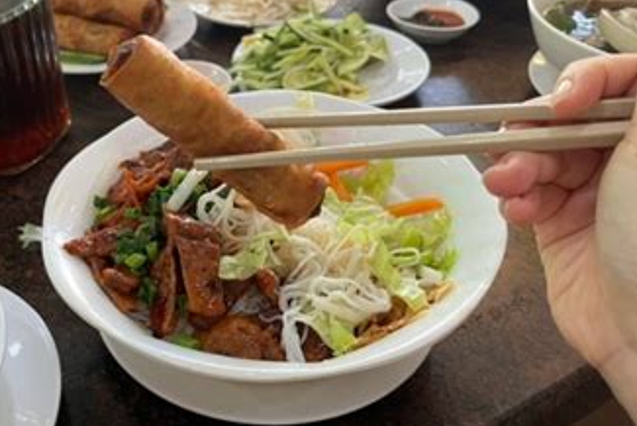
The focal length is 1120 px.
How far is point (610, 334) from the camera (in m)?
0.535
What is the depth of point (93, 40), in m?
0.840
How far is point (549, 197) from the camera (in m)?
0.567
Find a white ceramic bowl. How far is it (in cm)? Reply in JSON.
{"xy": [275, 377], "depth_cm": 49.6}
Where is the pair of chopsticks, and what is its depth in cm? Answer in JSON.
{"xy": [496, 142], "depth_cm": 51.4}
